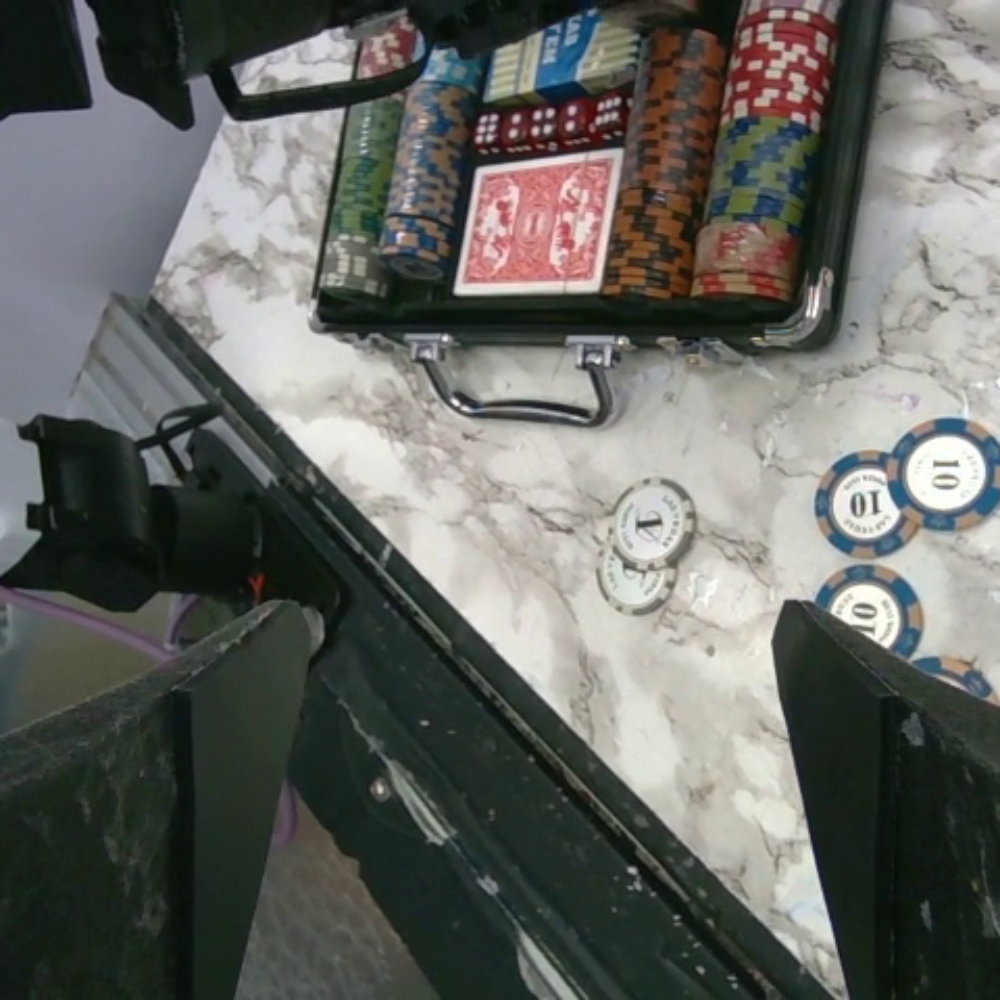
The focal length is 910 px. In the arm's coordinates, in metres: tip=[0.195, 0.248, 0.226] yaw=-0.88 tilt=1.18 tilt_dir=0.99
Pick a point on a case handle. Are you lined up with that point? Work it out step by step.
Case handle: pixel (592, 348)
Spot straight below the gripper: (924, 656)
Error right in the picture ≈ -0.115 m
Error up in the picture ≈ 0.131 m
Picture right, in the arm's axes = (cos(yaw), sin(yaw)) = (cos(-0.88), sin(-0.88)) = (0.637, -0.771)
Picture up, in the arm's axes = (-sin(yaw), cos(yaw)) = (0.771, 0.637)
Move = error right · picture right + error up · picture up = -0.115 · (0.637, -0.771) + 0.131 · (0.771, 0.637) = (0.028, 0.172) m
Goal = tip + move = (0.195, 0.248) + (0.028, 0.172) = (0.223, 0.420) m
Distance to move = √(0.028² + 0.172²) = 0.174 m
Lined up (within 0.02 m)? 0.174 ≥ 0.02, so no
